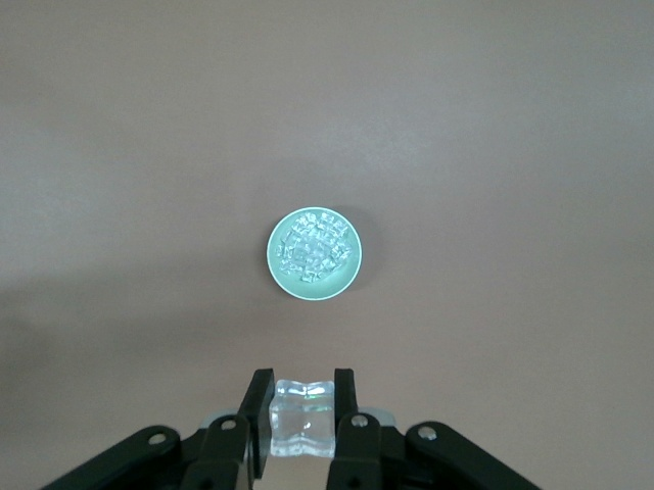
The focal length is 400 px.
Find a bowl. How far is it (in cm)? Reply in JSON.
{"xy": [276, 254], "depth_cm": 57.7}
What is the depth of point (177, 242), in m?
0.61
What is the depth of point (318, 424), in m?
0.15
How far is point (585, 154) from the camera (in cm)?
61.0
